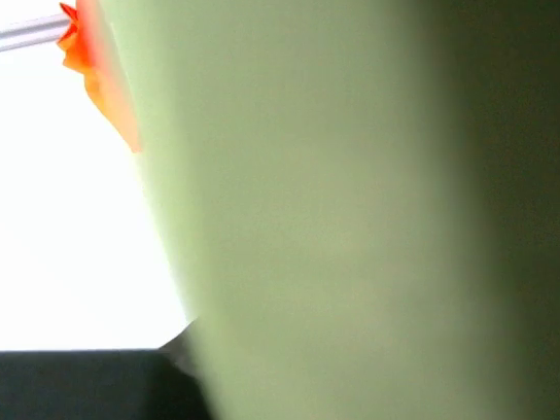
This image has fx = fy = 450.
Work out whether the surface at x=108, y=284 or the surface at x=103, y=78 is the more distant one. The surface at x=108, y=284
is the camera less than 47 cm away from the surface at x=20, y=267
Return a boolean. False
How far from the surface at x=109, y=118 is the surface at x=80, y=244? 24.7 cm
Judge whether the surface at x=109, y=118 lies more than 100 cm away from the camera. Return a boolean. False
